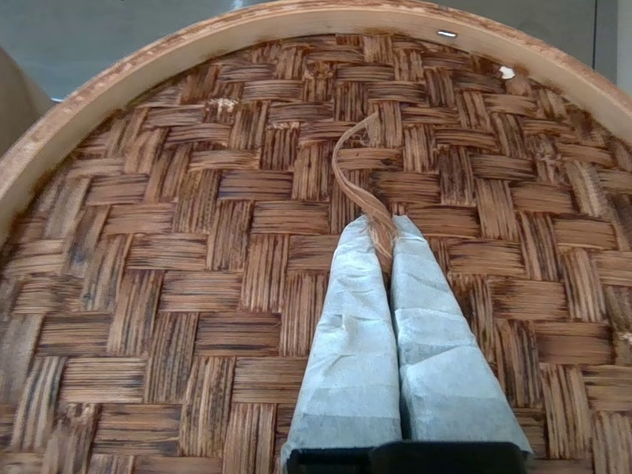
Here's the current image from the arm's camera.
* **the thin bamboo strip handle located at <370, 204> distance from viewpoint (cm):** 14
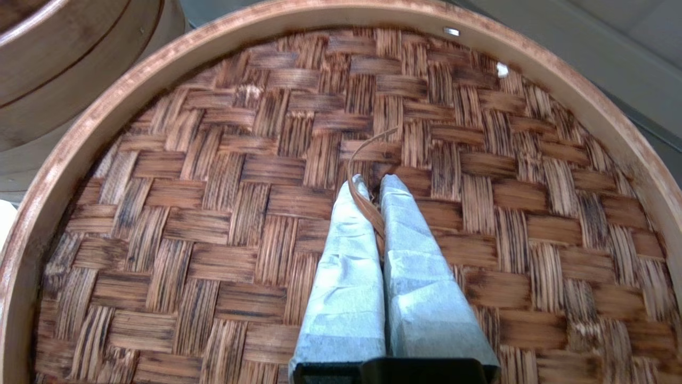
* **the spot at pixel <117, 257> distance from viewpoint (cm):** 14
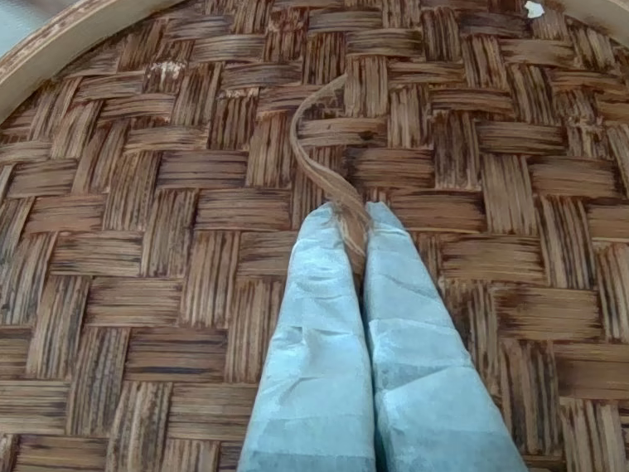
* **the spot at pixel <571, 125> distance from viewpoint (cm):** 17
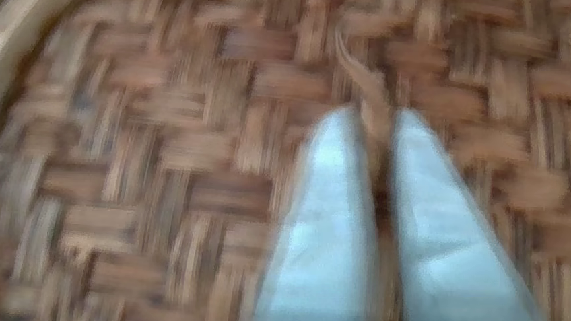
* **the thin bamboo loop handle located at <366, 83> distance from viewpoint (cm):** 13
